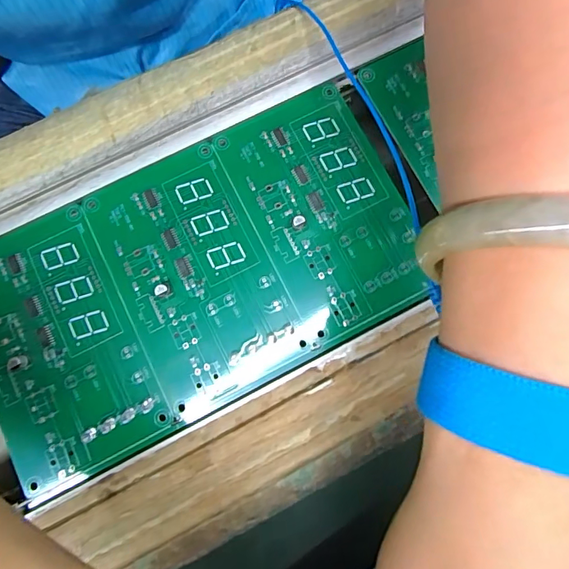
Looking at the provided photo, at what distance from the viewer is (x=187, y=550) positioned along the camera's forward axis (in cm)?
20.7

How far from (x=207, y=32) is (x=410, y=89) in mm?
184

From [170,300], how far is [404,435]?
12.4 cm

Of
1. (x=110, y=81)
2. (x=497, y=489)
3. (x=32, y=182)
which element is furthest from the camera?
(x=110, y=81)

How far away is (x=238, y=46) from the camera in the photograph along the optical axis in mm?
213

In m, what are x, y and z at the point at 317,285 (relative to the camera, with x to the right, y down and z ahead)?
(0.016, -0.001, 0.224)

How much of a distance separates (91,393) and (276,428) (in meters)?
0.090

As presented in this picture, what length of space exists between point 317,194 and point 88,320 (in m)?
0.131

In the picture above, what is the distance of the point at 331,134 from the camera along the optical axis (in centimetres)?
22.7

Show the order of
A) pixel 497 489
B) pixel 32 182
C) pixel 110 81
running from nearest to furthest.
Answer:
pixel 497 489
pixel 32 182
pixel 110 81

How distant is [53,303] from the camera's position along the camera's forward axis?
21.4 cm

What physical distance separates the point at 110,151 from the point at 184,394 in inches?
4.96

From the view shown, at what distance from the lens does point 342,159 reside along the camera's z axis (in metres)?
0.227

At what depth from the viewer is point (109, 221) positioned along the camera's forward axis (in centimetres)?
21.7

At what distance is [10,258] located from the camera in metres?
0.212

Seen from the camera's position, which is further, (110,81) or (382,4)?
(110,81)

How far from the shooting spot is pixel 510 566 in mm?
114

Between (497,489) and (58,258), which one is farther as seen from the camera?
(58,258)

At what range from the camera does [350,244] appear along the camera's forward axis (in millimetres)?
225

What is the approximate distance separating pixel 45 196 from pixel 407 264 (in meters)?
0.187

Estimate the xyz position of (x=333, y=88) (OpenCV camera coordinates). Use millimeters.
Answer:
(26, -108, 228)

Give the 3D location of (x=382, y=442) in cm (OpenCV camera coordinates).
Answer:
(4.2, 6.7, 21.2)

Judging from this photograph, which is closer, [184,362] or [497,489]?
[497,489]
